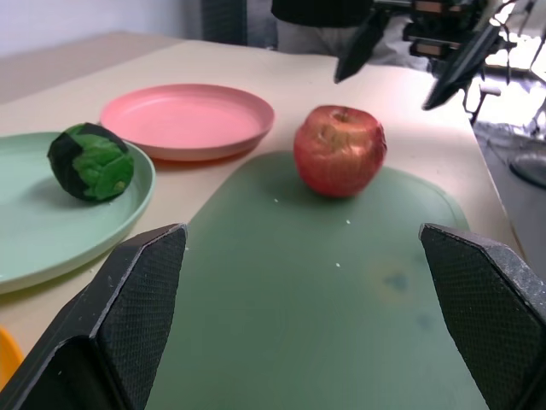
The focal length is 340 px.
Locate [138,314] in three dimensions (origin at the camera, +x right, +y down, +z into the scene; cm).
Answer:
(-2.7, 2.2, 6.8)

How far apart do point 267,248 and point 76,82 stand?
0.466 metres

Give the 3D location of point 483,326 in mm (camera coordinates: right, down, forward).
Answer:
(46, 26, 72)

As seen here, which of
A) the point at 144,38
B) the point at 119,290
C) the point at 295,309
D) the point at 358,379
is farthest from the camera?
the point at 144,38

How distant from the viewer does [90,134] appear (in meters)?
0.251

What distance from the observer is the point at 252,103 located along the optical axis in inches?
17.13

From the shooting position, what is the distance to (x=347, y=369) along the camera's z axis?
172 mm

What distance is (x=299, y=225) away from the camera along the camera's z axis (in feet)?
0.869

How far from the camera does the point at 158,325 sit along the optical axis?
77mm

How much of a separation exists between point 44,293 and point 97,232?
54 mm

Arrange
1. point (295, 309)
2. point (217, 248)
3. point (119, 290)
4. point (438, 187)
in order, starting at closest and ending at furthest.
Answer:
1. point (119, 290)
2. point (295, 309)
3. point (217, 248)
4. point (438, 187)

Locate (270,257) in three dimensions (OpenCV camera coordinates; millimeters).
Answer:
(-2, 36, 235)

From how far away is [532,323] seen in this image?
0.060 meters

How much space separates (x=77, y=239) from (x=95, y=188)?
0.138 feet

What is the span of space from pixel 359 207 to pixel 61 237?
9.05 inches

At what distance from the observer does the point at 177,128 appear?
0.385m

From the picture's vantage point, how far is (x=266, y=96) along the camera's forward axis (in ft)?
1.667

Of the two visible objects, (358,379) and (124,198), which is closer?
(358,379)

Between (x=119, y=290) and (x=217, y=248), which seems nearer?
(x=119, y=290)

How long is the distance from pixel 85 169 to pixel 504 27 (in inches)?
12.55

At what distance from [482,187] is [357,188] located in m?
0.149

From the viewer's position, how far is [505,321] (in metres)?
0.065

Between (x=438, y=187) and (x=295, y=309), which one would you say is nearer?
(x=295, y=309)
